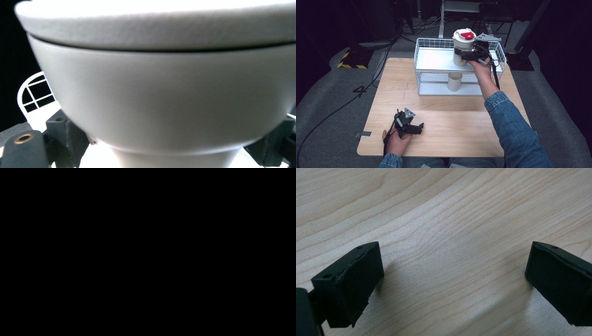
Point (32, 119) vs point (8, 124), which is nearer the lens? Tell me briefly. Answer: Point (32, 119), by the look of it.
Tell me the distance between point (32, 119) and point (8, 124). Tell me briefly. Answer: I get 1.416 m.
